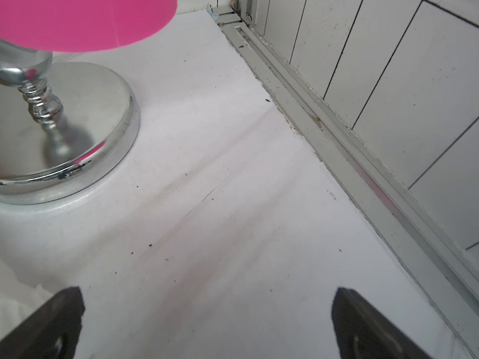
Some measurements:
How far must the fingertips go to be at the silver stand at <44, 137>? Reply in plain English.
Estimated at 7.5 in.

